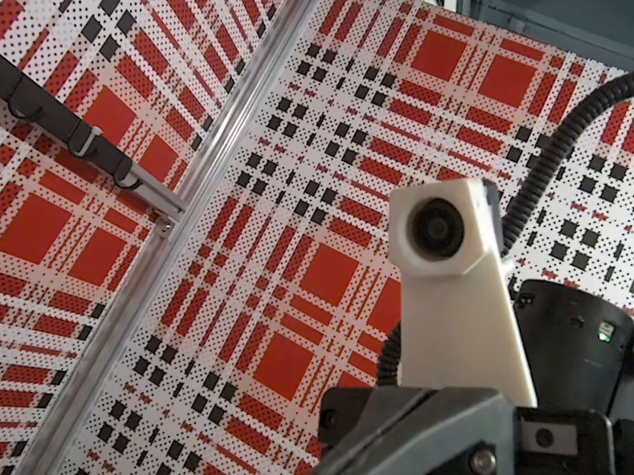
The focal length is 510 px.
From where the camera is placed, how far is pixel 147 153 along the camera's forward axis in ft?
2.386

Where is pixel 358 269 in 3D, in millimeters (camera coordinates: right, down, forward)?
(65, 45, 753)

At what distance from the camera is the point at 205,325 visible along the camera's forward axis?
2.572 ft

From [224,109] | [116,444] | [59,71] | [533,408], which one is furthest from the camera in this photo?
[224,109]

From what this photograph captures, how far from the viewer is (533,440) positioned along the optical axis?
165mm

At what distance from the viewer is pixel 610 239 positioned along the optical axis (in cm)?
68.4

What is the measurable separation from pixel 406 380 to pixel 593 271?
1.924 feet

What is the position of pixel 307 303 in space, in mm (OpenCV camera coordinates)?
(-11, 92, 757)

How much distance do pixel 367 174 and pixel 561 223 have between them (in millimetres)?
288

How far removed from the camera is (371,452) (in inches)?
4.61

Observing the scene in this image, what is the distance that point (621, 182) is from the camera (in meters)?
0.701

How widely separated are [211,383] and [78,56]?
17.12 inches

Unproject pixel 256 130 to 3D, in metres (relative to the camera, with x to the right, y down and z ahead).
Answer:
(-0.094, -0.162, 0.856)

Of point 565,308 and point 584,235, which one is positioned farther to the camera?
point 584,235

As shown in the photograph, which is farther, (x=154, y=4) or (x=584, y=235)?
(x=584, y=235)

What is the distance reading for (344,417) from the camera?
0.612 feet

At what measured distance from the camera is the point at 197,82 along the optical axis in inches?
29.89

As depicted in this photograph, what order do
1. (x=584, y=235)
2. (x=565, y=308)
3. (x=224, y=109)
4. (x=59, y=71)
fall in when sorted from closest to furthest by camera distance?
(x=565, y=308) < (x=59, y=71) < (x=584, y=235) < (x=224, y=109)

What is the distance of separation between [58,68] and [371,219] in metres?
0.432

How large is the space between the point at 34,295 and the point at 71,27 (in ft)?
1.011

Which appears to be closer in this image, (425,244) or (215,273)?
(425,244)

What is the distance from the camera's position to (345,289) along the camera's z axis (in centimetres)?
74.9

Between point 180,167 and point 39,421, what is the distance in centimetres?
39.9
